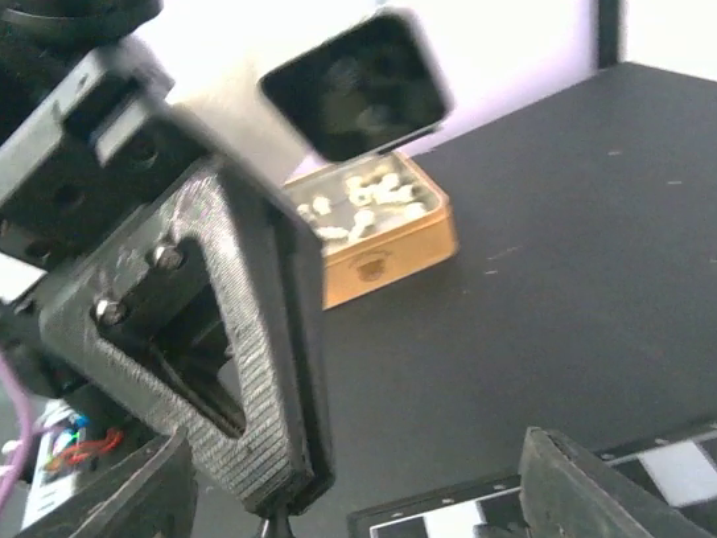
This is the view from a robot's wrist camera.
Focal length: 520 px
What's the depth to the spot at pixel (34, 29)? about 0.164 m
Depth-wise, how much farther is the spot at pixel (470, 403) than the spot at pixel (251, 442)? about 0.265 m
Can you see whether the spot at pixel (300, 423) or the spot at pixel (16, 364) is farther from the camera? the spot at pixel (16, 364)
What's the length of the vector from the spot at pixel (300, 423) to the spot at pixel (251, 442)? about 0.012 m
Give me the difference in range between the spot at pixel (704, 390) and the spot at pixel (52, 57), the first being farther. about 0.154 m
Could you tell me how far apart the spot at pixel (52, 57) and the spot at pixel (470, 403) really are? about 0.321 m
